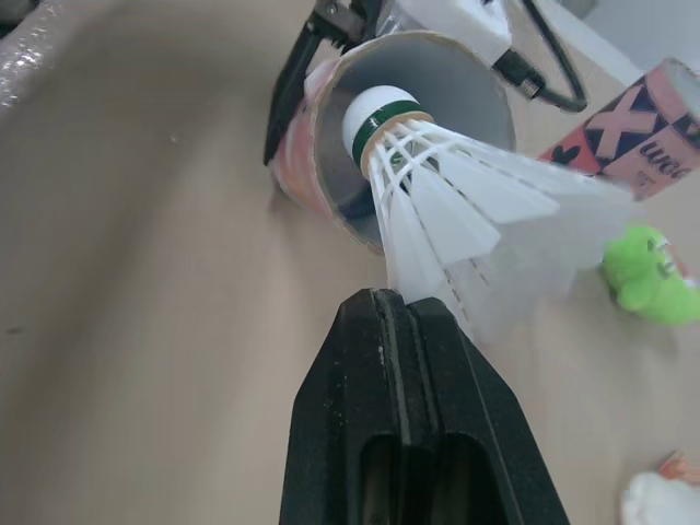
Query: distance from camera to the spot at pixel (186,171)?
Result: It's 226mm away.
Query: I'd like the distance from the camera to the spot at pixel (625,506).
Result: Looks like 264mm.
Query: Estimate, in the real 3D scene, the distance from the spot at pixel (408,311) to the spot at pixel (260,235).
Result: They're about 163mm apart.
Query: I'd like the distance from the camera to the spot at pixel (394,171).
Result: 106mm from the camera.
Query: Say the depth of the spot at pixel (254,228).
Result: I'd estimate 231mm.
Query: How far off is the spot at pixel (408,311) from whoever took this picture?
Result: It's roughly 80mm from the lens.
